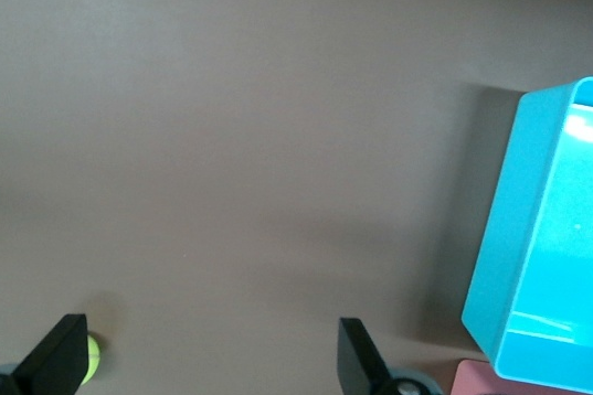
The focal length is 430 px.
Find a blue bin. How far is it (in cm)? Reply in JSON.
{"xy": [530, 305], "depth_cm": 54.1}
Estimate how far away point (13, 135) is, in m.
0.527
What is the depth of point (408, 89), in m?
0.506
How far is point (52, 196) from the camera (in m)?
0.537
